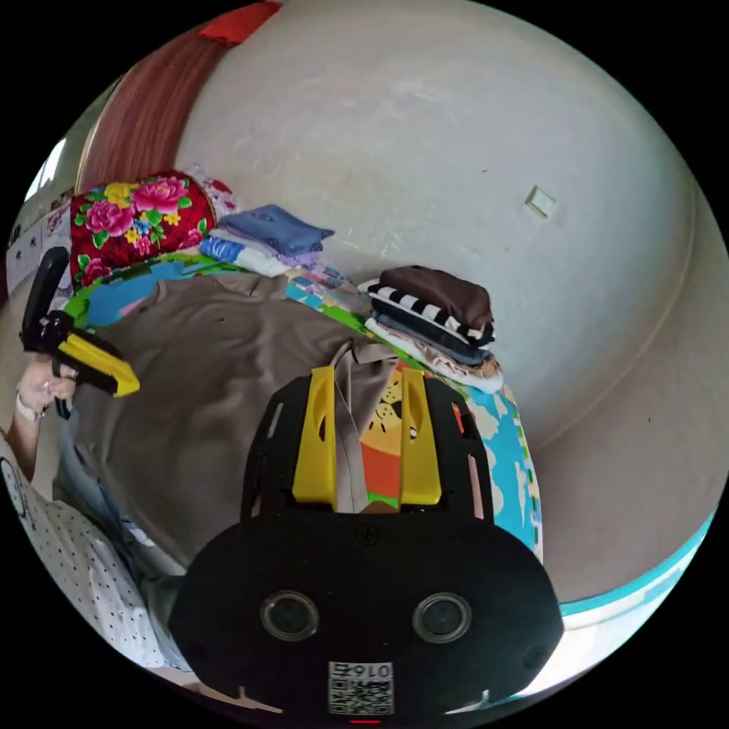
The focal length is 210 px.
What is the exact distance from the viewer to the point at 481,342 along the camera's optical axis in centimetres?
47.8

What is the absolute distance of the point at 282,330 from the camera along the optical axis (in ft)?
1.50

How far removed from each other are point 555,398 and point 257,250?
1545 millimetres

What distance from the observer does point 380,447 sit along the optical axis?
33.6cm

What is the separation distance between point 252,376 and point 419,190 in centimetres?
79.9

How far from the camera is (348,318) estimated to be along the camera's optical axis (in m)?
0.62

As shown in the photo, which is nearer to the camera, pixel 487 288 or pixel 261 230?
pixel 261 230

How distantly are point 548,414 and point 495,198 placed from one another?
116.2 centimetres

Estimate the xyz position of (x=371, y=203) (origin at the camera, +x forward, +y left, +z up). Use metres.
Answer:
(0.664, -0.014, 0.626)

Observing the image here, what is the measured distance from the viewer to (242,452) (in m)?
0.24

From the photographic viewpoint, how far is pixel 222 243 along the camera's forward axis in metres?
0.56

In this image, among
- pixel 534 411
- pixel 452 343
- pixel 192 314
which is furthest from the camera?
pixel 534 411

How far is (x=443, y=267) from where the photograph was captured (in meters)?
0.74

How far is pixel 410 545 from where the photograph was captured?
1.65 inches

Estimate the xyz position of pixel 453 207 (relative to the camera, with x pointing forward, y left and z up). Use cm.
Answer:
(60.1, -30.6, 57.9)

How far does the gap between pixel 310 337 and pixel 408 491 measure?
45.0 centimetres

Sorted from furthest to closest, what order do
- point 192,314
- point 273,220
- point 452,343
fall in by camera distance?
point 273,220 → point 452,343 → point 192,314

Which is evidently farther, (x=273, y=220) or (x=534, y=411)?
(x=534, y=411)

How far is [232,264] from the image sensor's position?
1.985 feet

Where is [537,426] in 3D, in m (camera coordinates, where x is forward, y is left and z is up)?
(1.056, -1.047, -0.346)

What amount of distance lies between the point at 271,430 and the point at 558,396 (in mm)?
1381

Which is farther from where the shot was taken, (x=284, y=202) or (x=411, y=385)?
(x=284, y=202)

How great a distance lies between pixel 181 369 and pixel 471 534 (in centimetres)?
42.6
